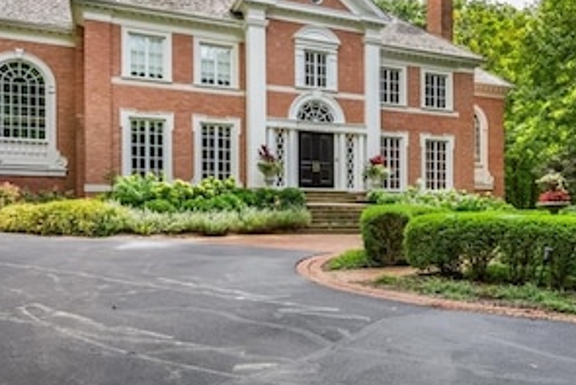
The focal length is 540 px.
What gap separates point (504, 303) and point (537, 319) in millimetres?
605

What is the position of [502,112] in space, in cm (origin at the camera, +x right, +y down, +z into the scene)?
(978, -366, 2339)

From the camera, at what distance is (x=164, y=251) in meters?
9.80

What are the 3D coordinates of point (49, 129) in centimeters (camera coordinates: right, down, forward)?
(-721, -199, 1724)

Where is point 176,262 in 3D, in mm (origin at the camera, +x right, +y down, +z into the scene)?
(-1645, 1035, 8513)

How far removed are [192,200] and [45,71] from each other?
6.46 m

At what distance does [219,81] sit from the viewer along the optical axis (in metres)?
18.1

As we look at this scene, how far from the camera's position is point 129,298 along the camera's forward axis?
20.1 feet

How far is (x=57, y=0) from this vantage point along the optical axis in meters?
18.2

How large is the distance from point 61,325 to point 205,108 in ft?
43.8

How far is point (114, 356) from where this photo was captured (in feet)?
13.8

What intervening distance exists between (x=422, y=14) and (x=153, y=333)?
34.0m

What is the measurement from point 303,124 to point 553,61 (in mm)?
8285

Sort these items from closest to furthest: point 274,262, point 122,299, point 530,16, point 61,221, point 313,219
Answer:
point 122,299 → point 274,262 → point 61,221 → point 313,219 → point 530,16

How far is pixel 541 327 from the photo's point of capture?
4999mm

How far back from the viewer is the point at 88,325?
5.06 meters

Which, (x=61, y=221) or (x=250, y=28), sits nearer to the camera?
(x=61, y=221)

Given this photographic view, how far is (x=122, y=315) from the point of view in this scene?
17.7 ft

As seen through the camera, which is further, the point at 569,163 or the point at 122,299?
the point at 569,163

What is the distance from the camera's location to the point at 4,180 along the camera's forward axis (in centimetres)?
1655

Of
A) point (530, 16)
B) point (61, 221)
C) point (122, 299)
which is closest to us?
point (122, 299)

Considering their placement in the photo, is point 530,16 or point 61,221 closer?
point 61,221

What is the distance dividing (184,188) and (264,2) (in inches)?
265
